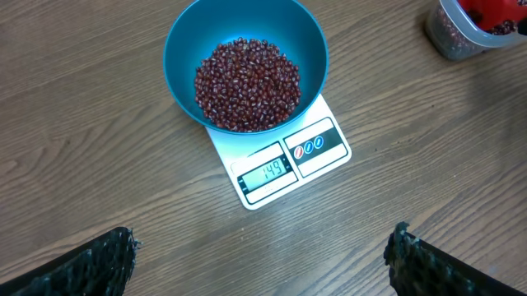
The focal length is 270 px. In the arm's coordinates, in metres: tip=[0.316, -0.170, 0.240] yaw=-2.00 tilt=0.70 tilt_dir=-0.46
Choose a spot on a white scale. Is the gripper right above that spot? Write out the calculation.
White scale: pixel (317, 168)
Going straight down, the gripper lands at: (257, 223)
Offset right in the image ≈ 0.073 m
Offset up in the image ≈ 0.069 m
Image right, in the arm's axes = (cos(yaw), sin(yaw)) = (cos(-2.00), sin(-2.00)) = (-0.416, -0.909)
Image up, in the arm's axes = (-sin(yaw), cos(yaw)) = (0.909, -0.416)
Move = offset right × image right + offset up × image up = 0.073 × (-0.416, -0.909) + 0.069 × (0.909, -0.416) = (0.032, -0.095) m
New position = tip + move = (0.316, -0.170) + (0.032, -0.095) = (0.348, -0.265) m
Distance to move = √(0.032² + (-0.095)²) = 0.100 m
Lined up (within 0.02 m)? 0.100 ≥ 0.02, so no
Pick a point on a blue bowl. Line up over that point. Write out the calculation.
Blue bowl: pixel (177, 49)
Going straight down, the gripper lands at: (257, 223)
Offset right in the image ≈ -0.091 m
Offset up in the image ≈ 0.183 m
Image right, in the arm's axes = (cos(yaw), sin(yaw)) = (cos(-2.00), sin(-2.00)) = (-0.416, -0.909)
Image up, in the arm's axes = (-sin(yaw), cos(yaw)) = (0.909, -0.416)
Move = offset right × image right + offset up × image up = -0.091 × (-0.416, -0.909) + 0.183 × (0.909, -0.416) = (0.204, 0.007) m
New position = tip + move = (0.316, -0.170) + (0.204, 0.007) = (0.520, -0.163) m
Distance to move = √(0.204² + 0.007²) = 0.204 m
Already lined up (within 0.02 m)? 0.204 ≥ 0.02, so no
